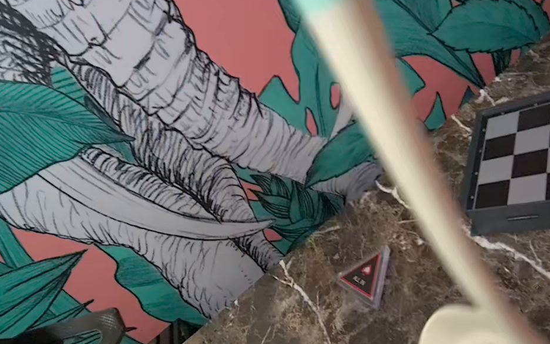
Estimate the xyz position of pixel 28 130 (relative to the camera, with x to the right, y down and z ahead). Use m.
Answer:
(-0.265, -0.037, 0.455)

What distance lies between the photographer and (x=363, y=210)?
0.491 meters

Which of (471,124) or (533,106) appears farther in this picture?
(471,124)

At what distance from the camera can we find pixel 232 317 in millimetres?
519

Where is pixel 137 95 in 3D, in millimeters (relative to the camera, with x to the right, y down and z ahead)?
(-149, -73, 464)

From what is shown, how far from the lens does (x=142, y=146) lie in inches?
19.15

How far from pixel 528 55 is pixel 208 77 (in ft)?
1.243

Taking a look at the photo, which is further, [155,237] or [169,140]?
[155,237]

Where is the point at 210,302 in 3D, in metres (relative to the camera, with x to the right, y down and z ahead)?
(-0.100, 0.192, 0.603)

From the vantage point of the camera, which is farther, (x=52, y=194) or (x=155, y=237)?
(x=155, y=237)

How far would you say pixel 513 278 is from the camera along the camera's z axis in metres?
0.316

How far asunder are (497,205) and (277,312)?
10.65 inches

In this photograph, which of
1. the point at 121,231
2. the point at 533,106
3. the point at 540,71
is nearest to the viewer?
the point at 533,106

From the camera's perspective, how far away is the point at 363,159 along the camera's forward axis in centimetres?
56.2

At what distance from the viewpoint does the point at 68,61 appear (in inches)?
17.21

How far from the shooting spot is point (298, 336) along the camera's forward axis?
425 millimetres

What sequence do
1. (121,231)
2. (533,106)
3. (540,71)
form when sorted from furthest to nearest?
(121,231), (540,71), (533,106)

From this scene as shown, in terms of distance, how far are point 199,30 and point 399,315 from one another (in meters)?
0.344

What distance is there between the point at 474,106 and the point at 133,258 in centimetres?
47.7

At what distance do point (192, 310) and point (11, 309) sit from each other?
9.42 inches

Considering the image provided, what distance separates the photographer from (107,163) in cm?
48.6

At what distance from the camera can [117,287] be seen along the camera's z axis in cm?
55.7

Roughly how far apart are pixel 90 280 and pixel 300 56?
15.38 inches
